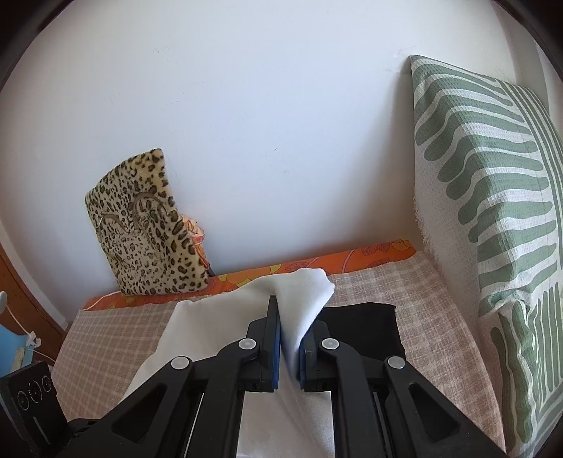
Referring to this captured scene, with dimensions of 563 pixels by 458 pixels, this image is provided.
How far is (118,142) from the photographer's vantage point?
0.381m

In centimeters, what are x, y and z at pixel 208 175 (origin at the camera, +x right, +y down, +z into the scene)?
(-16.9, -15.5, 45.2)

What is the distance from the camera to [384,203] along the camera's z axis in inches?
18.88

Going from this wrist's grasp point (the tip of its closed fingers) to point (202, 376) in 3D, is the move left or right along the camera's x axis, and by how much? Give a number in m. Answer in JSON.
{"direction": "left", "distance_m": 0.029}

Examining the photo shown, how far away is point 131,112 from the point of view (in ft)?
1.132

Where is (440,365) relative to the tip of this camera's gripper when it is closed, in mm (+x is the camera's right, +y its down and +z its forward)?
(223, 136, 88)

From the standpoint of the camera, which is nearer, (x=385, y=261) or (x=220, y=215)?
(x=385, y=261)

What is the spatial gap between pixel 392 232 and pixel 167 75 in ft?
2.159

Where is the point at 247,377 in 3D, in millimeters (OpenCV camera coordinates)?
(-12, 45, 64)

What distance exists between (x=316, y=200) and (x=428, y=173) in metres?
0.255

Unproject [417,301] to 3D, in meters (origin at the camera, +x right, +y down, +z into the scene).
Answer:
(0.230, 0.096, 0.318)

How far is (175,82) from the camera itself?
32.1 cm

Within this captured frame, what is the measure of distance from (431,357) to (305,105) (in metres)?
0.488

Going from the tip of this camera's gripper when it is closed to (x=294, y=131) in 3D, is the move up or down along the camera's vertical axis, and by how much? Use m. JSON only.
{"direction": "up", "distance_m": 0.264}

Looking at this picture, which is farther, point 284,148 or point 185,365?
point 284,148

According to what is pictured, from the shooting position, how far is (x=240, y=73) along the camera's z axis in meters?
0.324

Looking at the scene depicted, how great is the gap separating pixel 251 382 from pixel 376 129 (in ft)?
1.562

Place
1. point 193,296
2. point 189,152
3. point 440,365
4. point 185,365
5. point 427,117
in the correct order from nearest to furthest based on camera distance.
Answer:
point 185,365 < point 440,365 < point 427,117 < point 189,152 < point 193,296

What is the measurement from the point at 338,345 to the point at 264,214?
17.75 inches

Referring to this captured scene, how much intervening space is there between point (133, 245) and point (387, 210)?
0.661 meters

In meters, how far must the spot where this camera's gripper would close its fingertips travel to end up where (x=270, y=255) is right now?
0.443

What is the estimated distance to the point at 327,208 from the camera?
0.495m

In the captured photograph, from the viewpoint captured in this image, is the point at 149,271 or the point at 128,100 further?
the point at 149,271

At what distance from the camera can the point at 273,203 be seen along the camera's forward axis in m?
0.491

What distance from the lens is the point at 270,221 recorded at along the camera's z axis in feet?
1.698

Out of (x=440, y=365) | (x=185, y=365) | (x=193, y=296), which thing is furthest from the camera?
(x=193, y=296)

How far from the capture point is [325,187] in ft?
1.532
